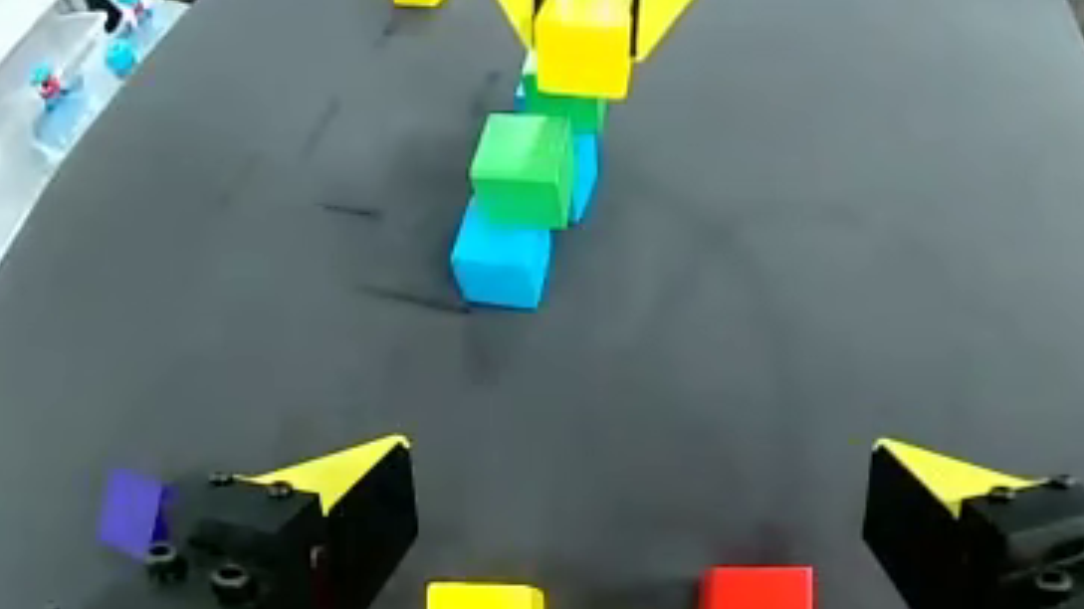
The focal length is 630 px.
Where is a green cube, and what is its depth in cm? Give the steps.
Location: (527, 162)
Edge pixels: (521, 114), (521, 225)
Apparent span = 225 - 114 = 111 px
Physical span ≈ 3.9 cm
Depth = focal length * physical span / apparent span = 630 * 3.9 / 111 = 22.1 cm
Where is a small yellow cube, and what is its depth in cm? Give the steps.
Location: (586, 13)
Edge pixels: (536, 35), (631, 35)
Apparent span = 631 - 536 = 95 px
Physical span ≈ 3.0 cm
Depth = focal length * physical span / apparent span = 630 * 3.0 / 95 = 19.9 cm
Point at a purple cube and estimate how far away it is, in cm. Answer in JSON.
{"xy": [135, 497], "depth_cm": 15.3}
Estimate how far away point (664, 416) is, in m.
0.214
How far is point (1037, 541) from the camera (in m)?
0.061
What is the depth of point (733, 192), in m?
0.275
